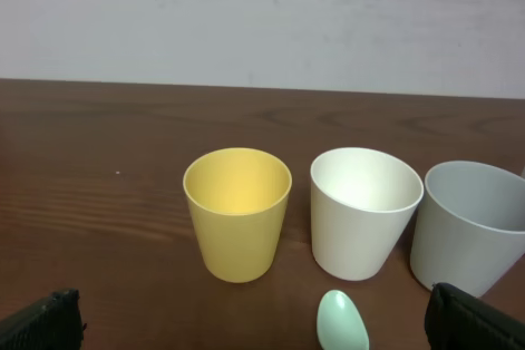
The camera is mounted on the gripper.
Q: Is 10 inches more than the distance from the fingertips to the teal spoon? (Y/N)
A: Y
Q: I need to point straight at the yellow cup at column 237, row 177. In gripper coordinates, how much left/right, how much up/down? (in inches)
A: 0.3 inches to the left, 2.3 inches down
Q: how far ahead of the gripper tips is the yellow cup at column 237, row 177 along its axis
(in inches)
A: ~7.6 inches
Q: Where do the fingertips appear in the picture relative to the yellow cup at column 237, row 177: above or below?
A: below
